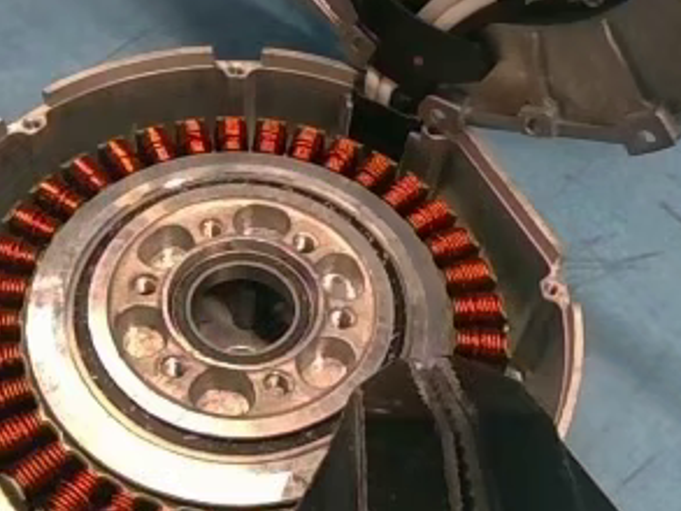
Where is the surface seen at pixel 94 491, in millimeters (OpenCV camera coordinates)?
(-31, 30, 114)

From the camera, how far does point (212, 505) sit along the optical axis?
0.11m

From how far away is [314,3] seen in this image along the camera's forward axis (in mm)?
152

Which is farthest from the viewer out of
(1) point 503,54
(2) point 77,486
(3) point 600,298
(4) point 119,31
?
(4) point 119,31

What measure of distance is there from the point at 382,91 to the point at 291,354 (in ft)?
0.17

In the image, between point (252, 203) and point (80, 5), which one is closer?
point (252, 203)

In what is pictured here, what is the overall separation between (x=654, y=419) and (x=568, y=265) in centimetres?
3.4

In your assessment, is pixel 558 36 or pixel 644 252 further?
pixel 644 252

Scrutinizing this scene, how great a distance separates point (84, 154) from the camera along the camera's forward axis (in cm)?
14.9

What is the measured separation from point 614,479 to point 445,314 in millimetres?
50

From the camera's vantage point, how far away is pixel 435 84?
0.15m

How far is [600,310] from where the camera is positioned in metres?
0.17

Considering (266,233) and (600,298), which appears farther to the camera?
(600,298)

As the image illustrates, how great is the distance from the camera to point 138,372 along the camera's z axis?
12.2cm

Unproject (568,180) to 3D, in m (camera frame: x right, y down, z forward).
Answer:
(0.048, -0.016, 0.194)

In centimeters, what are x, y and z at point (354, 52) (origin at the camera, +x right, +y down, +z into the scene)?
(0.2, -3.4, 15.4)

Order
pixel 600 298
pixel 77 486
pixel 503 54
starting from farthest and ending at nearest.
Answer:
1. pixel 600 298
2. pixel 503 54
3. pixel 77 486

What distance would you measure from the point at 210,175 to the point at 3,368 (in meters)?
0.04

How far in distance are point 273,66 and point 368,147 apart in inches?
0.83

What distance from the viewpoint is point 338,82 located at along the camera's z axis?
0.16 m

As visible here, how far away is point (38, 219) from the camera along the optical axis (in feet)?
0.45

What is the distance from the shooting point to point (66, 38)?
198mm

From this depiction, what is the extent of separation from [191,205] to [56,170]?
0.084 feet
